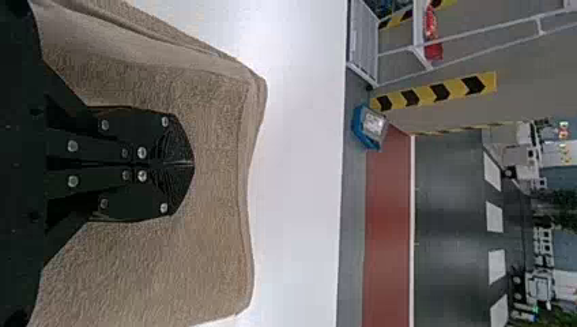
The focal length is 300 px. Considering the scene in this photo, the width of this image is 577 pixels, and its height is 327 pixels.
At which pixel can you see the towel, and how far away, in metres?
(210,251), 0.236 metres

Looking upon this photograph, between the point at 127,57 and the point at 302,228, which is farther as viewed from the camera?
the point at 302,228

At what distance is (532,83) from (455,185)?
248.4 cm

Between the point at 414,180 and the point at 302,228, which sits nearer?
the point at 302,228

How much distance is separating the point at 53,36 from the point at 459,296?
4.423m

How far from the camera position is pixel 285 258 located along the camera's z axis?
1.013ft

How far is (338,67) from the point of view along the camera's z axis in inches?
16.06

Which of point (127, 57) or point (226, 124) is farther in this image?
point (226, 124)

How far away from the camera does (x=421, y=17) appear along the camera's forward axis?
1.731m

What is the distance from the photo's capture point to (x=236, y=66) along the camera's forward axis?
26.0cm

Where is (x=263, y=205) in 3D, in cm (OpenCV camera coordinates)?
(-2.9, 4.2, 29.0)

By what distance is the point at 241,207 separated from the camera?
260 millimetres

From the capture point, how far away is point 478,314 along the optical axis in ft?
13.996

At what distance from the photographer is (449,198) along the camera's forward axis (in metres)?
3.634

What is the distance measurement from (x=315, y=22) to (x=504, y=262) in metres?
7.745

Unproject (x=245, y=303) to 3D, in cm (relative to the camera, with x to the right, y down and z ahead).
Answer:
(-4.2, 12.4, 26.0)

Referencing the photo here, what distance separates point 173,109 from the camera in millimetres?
218

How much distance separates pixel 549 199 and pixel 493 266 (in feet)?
23.061
